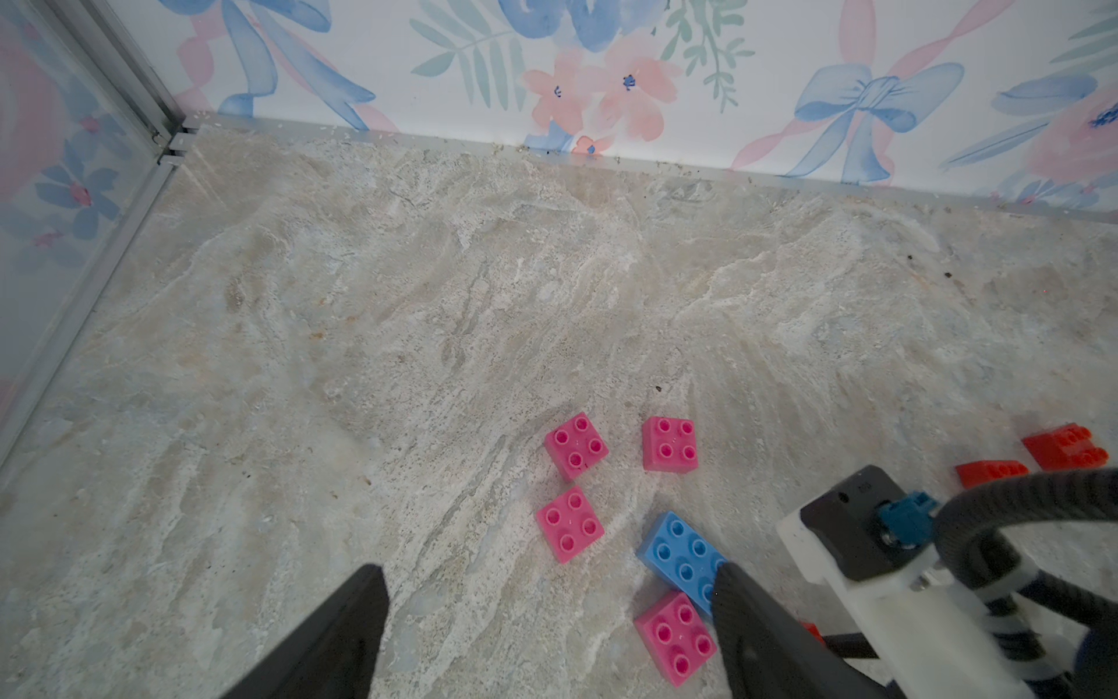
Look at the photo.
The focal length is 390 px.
Set the gripper width for the pink brick near (569, 525): how wide is it (centimetres)?
Answer:
3.2 centimeters
